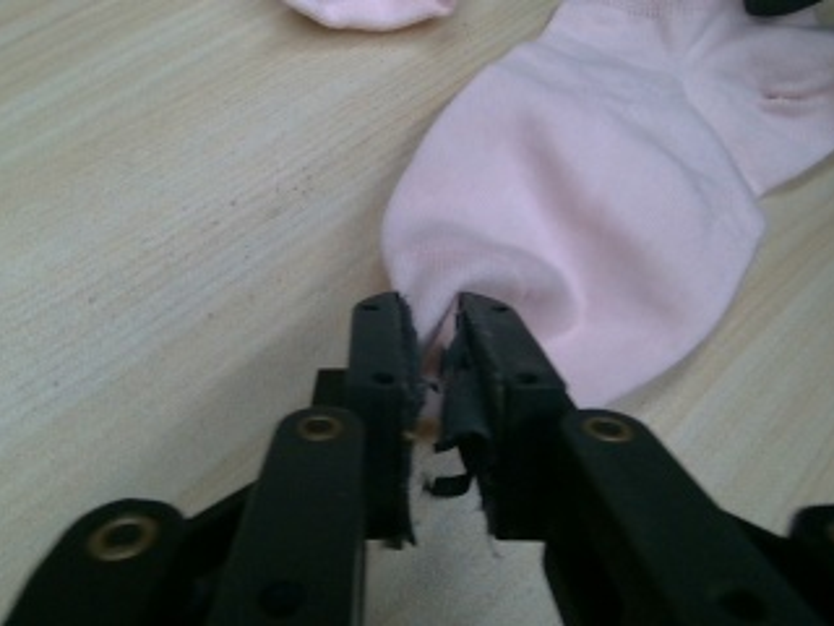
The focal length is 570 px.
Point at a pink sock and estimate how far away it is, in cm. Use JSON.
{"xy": [611, 196], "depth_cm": 12.5}
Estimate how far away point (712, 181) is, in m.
0.147
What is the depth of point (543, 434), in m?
0.075
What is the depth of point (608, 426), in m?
0.072
